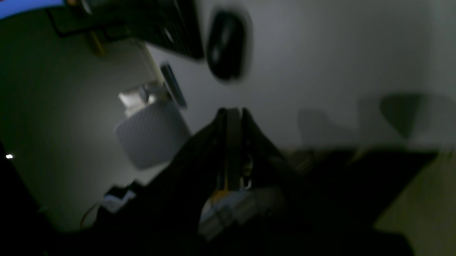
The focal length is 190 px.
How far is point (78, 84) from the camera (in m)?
3.040
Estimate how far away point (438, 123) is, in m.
0.142
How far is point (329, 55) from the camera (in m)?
0.187
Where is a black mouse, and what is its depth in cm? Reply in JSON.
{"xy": [227, 36], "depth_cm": 26.7}
